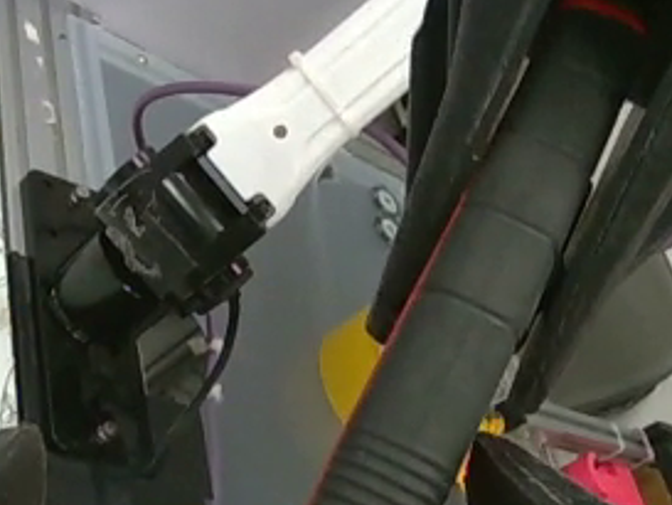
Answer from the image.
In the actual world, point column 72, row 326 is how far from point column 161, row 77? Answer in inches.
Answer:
Straight line: 12.3 inches.
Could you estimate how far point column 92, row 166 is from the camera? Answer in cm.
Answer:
About 67.3 centimeters.
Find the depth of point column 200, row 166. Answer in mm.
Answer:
Its depth is about 488 millimeters.
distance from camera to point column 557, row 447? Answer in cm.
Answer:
Estimated at 95.5 centimeters.
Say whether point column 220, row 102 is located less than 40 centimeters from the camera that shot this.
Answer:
no
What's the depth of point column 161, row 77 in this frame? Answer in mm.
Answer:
803 millimeters or so.
